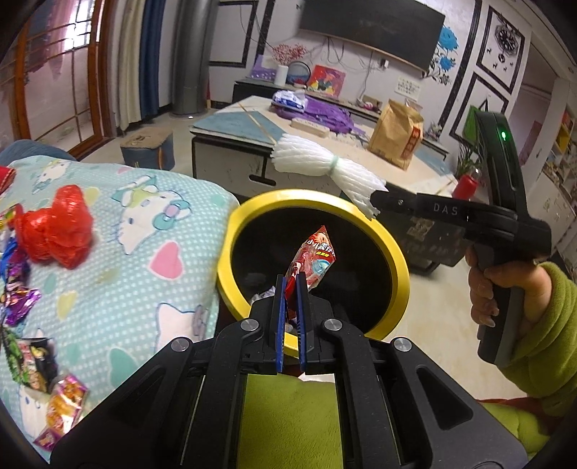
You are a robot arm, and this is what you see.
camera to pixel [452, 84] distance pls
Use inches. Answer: 51.0 inches.
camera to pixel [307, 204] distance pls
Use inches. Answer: 14.7 inches.
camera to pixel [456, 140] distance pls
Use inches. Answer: 63.5 inches.
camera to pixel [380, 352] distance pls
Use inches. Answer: 2.7 inches.
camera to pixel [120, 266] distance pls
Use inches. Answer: 5.7 inches.
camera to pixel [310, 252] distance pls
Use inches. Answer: 5.7 inches.
